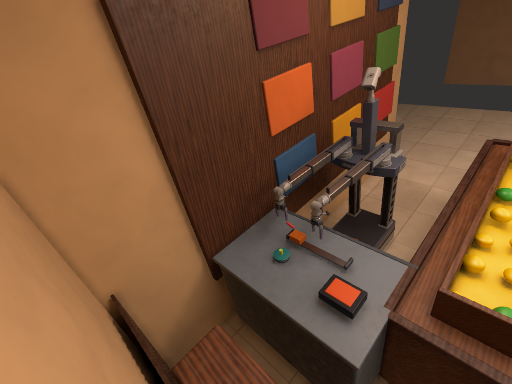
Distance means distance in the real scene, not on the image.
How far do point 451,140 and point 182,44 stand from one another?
4.699 meters

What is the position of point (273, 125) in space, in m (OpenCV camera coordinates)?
(0.137, -0.519, 2.099)

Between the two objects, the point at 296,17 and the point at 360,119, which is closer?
the point at 296,17

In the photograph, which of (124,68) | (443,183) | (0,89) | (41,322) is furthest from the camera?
(443,183)

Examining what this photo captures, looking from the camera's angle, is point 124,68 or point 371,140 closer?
point 124,68

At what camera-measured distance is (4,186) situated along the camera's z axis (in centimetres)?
114.7

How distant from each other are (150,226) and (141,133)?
57.8cm

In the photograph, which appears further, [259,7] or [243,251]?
[243,251]

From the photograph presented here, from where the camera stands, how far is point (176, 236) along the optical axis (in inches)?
72.90

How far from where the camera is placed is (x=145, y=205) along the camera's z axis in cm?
162.4

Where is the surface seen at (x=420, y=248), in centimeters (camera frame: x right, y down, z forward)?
(109.9, 37.7, 179.7)

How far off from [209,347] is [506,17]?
797.0 centimetres

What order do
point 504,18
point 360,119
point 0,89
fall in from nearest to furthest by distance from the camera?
point 0,89, point 360,119, point 504,18

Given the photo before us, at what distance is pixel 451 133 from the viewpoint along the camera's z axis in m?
4.629

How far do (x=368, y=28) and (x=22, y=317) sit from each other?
3279mm

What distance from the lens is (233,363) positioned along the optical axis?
48.77 inches

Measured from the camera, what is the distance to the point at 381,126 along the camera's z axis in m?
2.251

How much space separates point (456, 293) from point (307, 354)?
943mm

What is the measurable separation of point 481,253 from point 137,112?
86.31 inches

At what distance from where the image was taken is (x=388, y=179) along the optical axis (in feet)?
8.050

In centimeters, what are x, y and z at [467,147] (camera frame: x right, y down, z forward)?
(329.1, -69.2, 418.4)

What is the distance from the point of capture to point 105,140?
136.8cm

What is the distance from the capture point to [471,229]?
1.615 meters
